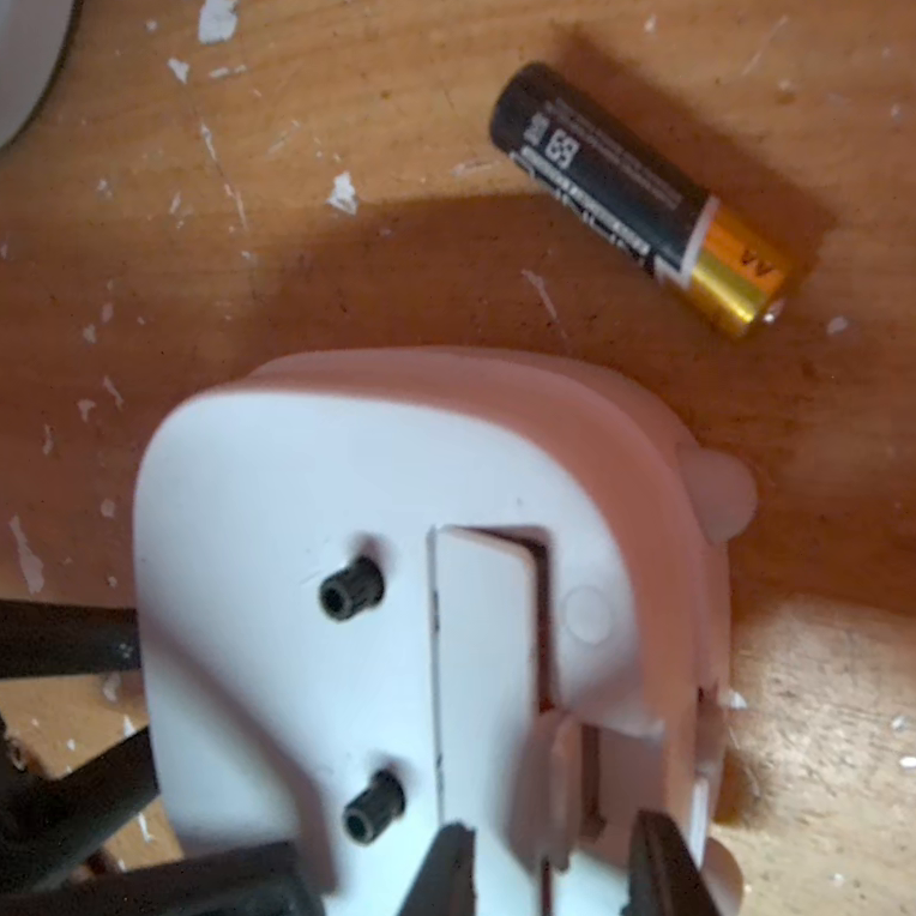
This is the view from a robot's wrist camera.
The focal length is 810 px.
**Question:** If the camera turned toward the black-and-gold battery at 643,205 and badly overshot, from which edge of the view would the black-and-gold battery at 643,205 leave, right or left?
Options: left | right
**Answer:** left

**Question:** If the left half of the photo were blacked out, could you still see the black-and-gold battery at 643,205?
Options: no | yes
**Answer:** yes

